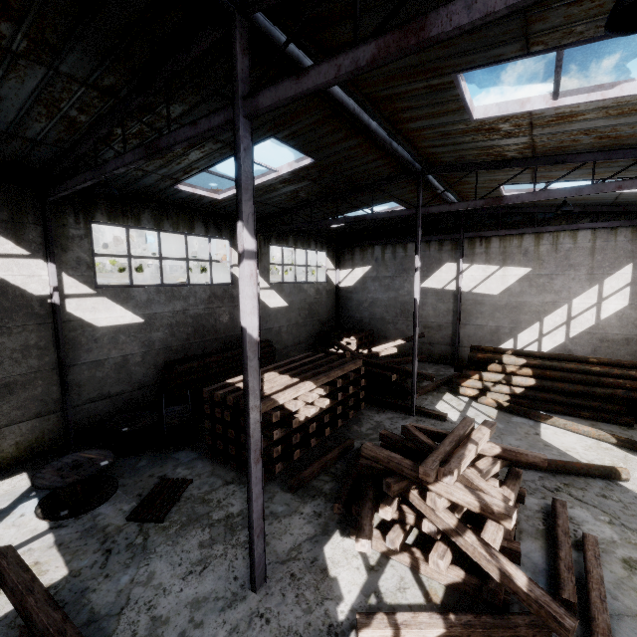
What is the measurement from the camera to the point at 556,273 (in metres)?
15.3

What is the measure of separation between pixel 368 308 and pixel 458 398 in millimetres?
8986

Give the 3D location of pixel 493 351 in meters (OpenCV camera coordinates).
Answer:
(7.58, 1.45, 13.81)

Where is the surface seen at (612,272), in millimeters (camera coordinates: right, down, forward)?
(13080, -2058, 14164)

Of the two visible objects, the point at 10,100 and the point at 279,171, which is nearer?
the point at 10,100

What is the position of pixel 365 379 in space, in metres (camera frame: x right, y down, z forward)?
(1.95, 2.53, 13.16)

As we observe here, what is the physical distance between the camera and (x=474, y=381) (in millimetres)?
13234

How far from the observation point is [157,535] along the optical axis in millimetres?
6320

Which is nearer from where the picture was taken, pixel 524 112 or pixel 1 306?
pixel 524 112

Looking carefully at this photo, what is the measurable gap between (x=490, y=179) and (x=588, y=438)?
30.2ft

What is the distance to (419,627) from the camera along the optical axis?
442cm

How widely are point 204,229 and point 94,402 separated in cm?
746

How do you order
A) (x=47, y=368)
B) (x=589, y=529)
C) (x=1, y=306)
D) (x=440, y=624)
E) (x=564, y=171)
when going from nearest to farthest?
1. (x=440, y=624)
2. (x=589, y=529)
3. (x=1, y=306)
4. (x=47, y=368)
5. (x=564, y=171)

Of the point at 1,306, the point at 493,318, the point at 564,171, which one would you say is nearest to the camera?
the point at 1,306

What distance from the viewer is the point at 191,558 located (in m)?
5.79

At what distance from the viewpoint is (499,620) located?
4.50m

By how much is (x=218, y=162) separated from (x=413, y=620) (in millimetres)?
10514

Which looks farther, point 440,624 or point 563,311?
point 563,311

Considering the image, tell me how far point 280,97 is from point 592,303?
670 inches

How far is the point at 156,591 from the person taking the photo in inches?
204

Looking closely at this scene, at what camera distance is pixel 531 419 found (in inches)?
448

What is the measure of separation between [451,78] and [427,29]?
3372mm

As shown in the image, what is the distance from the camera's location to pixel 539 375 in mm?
12289
